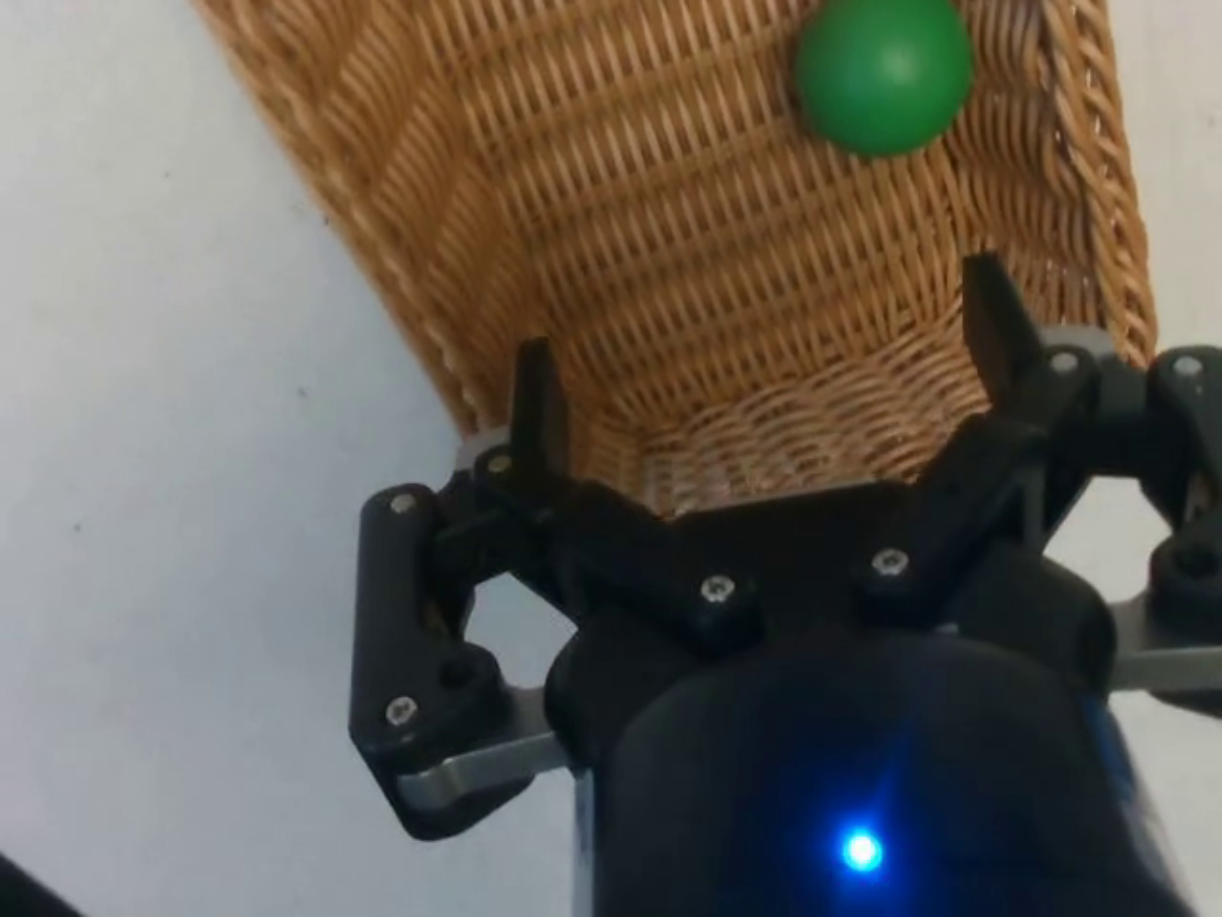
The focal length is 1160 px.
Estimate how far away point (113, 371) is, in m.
0.403
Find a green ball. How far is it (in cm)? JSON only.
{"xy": [884, 65], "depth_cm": 29.8}
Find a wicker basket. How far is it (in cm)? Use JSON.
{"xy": [587, 172], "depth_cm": 34.4}
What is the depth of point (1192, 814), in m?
0.571
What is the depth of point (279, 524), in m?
0.450
